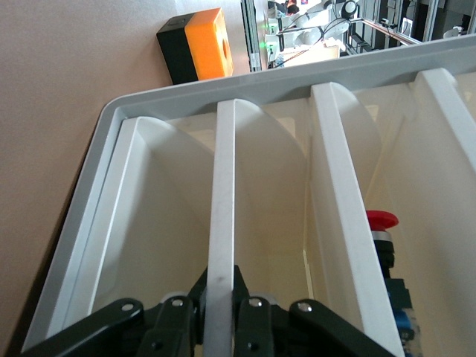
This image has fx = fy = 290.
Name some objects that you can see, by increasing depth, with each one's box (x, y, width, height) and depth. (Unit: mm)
1. red emergency stop button: [366, 210, 33, 21], 169 mm
2. orange and black box: [157, 8, 77, 76], 313 mm

